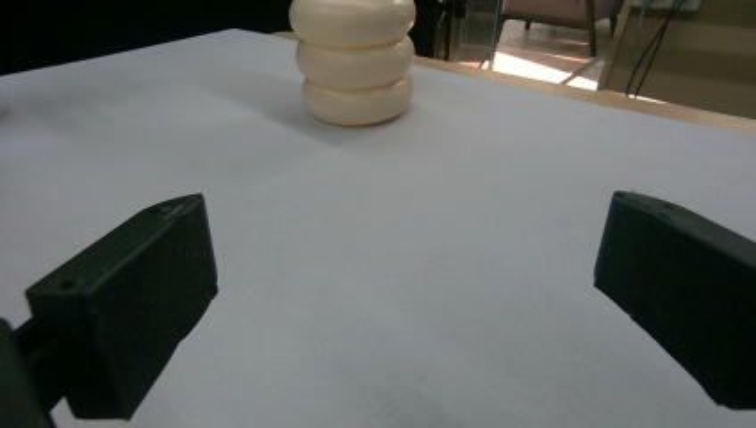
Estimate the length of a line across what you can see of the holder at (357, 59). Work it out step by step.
Actual size ~ 9.5 cm
Edge pixels: (296, 63), (410, 63)
Size in pixels = 410 - 296 = 114 px
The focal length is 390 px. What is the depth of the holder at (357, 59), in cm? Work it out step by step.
Distance = focal length * actual size / size in pixels = 390 * 9.5 / 114 = 32.5 cm
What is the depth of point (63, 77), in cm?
47.9
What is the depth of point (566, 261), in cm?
19.9
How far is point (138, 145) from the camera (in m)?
0.322
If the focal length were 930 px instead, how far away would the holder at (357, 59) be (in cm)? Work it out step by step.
Distance = focal length * actual size / size in pixels = 930 * 9.5 / 114 = 77.5 cm
